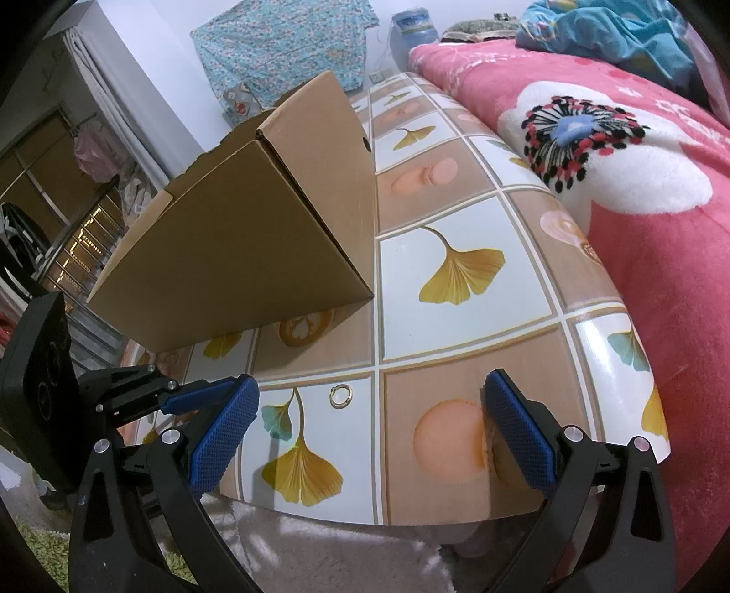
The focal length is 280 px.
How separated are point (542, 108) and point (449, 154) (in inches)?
4.26

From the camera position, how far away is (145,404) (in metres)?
0.13

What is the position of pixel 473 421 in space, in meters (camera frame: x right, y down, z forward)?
(0.042, 0.050, 0.104)

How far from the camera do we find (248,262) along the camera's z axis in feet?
0.46

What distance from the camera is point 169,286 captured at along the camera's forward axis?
0.499 feet

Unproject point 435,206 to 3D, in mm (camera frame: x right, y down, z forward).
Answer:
(44, -66, 185)

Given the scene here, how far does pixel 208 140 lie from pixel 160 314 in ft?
6.52

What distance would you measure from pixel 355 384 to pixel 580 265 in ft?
0.44

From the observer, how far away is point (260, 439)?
5.69 inches

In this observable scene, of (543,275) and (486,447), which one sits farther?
(543,275)

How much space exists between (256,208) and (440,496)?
0.483 feet

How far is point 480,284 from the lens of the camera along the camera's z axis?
0.449 ft

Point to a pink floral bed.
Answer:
(639, 191)

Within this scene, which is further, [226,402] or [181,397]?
[181,397]

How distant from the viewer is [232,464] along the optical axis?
142 mm

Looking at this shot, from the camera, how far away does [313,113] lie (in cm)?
14.2

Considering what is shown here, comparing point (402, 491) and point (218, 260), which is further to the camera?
point (218, 260)

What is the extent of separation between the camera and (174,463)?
5.3cm
